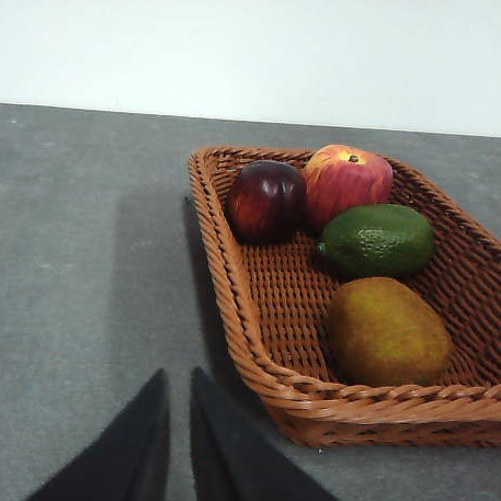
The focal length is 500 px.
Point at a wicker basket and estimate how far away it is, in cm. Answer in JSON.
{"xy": [260, 362], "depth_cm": 20.7}
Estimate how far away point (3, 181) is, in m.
0.479
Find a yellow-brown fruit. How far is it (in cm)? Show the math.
Position in the image: (387, 332)
Edge pixels: (326, 332), (446, 332)
Apparent size = 446 - 326 = 120 px
Real size: about 6.3 cm
Distance = focal length * real size / apparent size = 500 * 6.3 / 120 = 26.2 cm
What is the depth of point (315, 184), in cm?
38.6
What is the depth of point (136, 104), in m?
0.698
